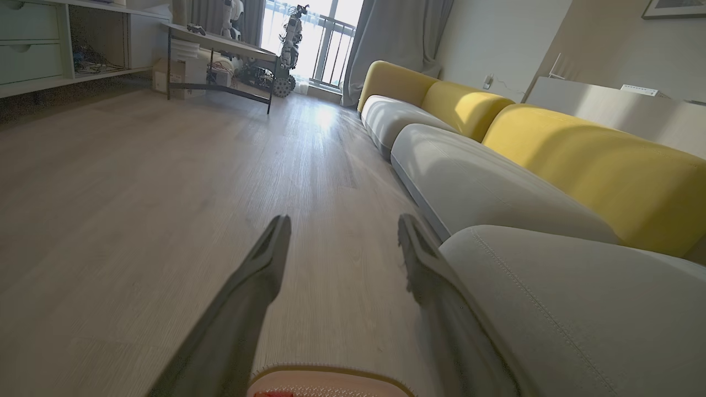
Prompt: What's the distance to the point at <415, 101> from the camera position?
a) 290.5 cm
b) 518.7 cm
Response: a

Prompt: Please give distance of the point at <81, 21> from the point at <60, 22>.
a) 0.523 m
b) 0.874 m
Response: a

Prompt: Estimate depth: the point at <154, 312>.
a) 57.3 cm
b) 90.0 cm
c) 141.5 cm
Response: a

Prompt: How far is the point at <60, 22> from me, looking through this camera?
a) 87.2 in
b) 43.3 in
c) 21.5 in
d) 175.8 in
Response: b

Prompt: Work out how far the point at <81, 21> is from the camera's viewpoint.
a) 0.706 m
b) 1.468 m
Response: b

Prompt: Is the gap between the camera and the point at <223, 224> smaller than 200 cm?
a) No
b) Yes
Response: b

